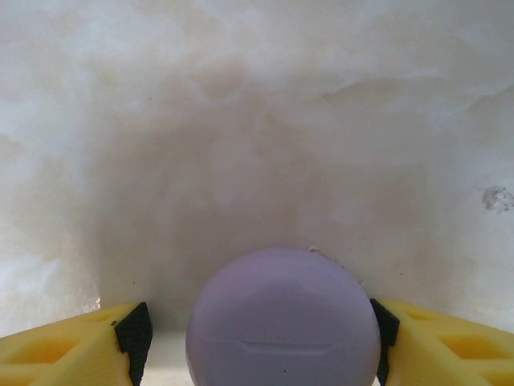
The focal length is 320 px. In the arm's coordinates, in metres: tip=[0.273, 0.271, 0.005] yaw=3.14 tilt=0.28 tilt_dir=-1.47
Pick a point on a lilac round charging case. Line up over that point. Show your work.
Lilac round charging case: at (283, 325)
Going straight down, the gripper lands at: (259, 315)
Gap right in the picture ≈ 0.006 m
Gap up in the picture ≈ 0.009 m (as if seen from straight overhead; perspective puts the point's pixel below the landing spot)
Picture right, in the arm's axes = (cos(yaw), sin(yaw)) = (cos(3.14), sin(3.14)) = (-1.000, 0.002)
Picture up, in the arm's axes = (-sin(yaw), cos(yaw)) = (-0.002, -1.000)
Move = gap right × picture right + gap up × picture up = 0.006 × (-1.000, 0.002) + 0.009 × (-0.002, -1.000) = (-0.006, -0.009) m
Target = tip + move = (0.273, 0.271) + (-0.006, -0.009) = (0.267, 0.262) m
Distance to move = √((-0.006)² + (-0.009)²) = 0.011 m
Already lined up (within 0.02 m)? 0.011 < 0.02, so yes
